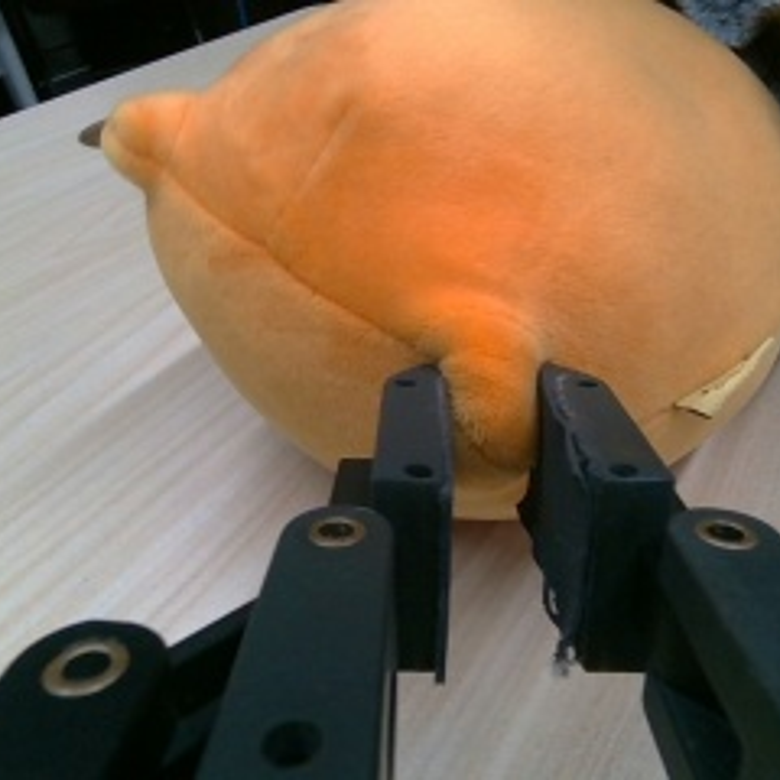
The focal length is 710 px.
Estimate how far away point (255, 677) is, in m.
0.05
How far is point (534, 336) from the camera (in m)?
0.10
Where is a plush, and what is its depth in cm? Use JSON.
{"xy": [479, 186], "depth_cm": 9.9}
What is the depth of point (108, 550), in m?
0.17
